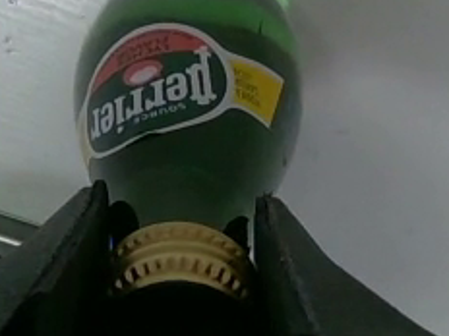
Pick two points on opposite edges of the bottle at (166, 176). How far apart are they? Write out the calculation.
Real span ~ 4.4 cm
Endpoints: (91, 176), (281, 176)
Apparent span = 281 - 91 = 190 px
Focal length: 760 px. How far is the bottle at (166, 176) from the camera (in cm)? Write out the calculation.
Depth = focal length * real span / apparent span = 760 * 4.4 / 190 = 17.6 cm
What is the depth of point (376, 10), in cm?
29.1
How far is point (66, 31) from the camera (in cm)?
29.3
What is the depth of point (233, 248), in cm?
11.1
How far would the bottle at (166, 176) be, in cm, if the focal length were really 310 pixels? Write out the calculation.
Depth = focal length * real span / apparent span = 310 * 4.4 / 190 = 7.2 cm
